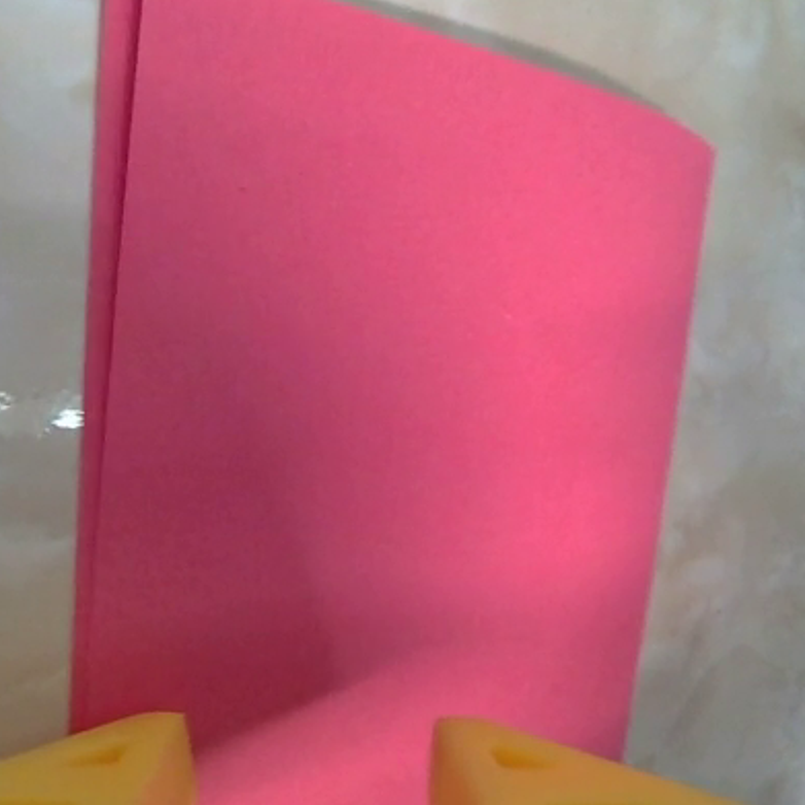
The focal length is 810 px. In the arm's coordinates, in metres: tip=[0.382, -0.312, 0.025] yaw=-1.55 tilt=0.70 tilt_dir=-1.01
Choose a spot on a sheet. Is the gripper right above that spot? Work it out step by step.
Sheet: at (377, 431)
Where the gripper would land: (274, 730)
Error right in the image: about 0.015 m
Error up in the image: about 0.037 m
Image right, in the arm's axes = (cos(yaw), sin(yaw)) = (cos(-1.55), sin(-1.55)) = (0.021, -1.000)
Image up, in the arm's axes = (-sin(yaw), cos(yaw)) = (1.000, 0.021)
Move = error right * image right + error up * image up = 0.015 * (0.021, -1.000) + 0.037 * (1.000, 0.021) = (0.037, -0.014) m
Goal = tip + move = (0.382, -0.312) + (0.037, -0.014) = (0.419, -0.326) m
Distance to move = sqrt(0.037^2 + (-0.014)^2) = 0.040 m
Lined up (within 0.02 m)? 0.040 >= 0.02, so no
